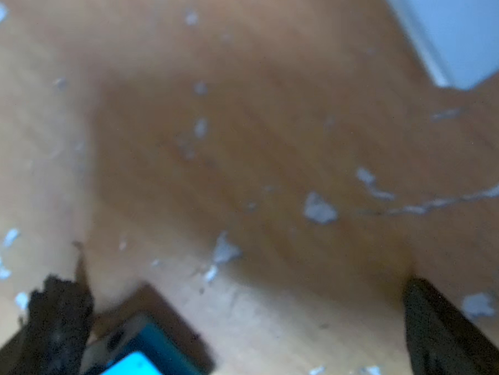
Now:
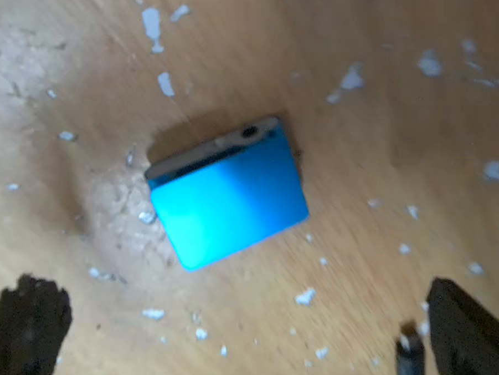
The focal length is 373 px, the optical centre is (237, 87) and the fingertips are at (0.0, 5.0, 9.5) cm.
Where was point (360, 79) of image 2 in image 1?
[235, 248]
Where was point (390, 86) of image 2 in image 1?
[278, 245]
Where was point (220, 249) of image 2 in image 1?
out of view
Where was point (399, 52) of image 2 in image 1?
[272, 207]
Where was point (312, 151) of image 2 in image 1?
[211, 333]
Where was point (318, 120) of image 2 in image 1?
[203, 299]
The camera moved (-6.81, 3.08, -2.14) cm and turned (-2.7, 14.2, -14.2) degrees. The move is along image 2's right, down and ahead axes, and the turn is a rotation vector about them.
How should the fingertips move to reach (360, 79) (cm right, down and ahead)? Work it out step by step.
In image 1: (235, 248)
Lens distortion: small
With the camera's turn undone = (235, 248) rotated by (2.7, -14.2, 14.2) degrees = (103, 217)
Disparity in x = 103 - 360 = -257 px
Pixels from centre = 103 - 237 = -134 px
Depth = (focal length · move right - pixels from centre · move ahead) / disparity = (373 · (-6.81) - (-134) · (-2.14)) / (-257) = (-2540.13 - 286.76) / (-257) = -2826.89 / (-257) = 11.0 cm
Right of the camera = (x - centre x) · depth / focal length = (360 - 237) · 11.0 / 373 = 3.6 cm
Down from the camera = (y - centre y) · depth / focal length = (79 - 87) · 11.0 / 373 = -0.2 cm
Offset = (right, down, depth) - fingertips = (3.6, -0.2, 11.0) - (0.0, 5.0, 9.5) = (3.6, -5.2, 1.5) cm
Between the fingers? no
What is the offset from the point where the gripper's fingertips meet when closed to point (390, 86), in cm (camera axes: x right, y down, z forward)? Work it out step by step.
In image 1: (278, 245)
Lens distortion: small
With the camera's turn undone = (278, 245) rotated by (2.7, -14.2, 14.2) degrees = (148, 221)
Disparity in x = 148 - 390 = -242 px
Pixels from centre = 148 - 237 = -89 px
Depth = (focal length · move right - pixels from centre · move ahead) / disparity = (373 · (-6.81) - (-89) · (-2.14)) / (-242) = (-2540.13 - 190.46) / (-242) = -2730.59 / (-242) = 11.3 cm
Right of the camera = (x - centre x) · depth / focal length = (390 - 237) · 11.3 / 373 = 4.6 cm
Down from the camera = (y - centre y) · depth / focal length = (86 - 87) · 11.3 / 373 = 0.0 cm
Offset = (right, down, depth) - fingertips = (4.6, 0.0, 11.3) - (0.0, 5.0, 9.5) = (4.6, -5.0, 1.8) cm
Between the fingers? no
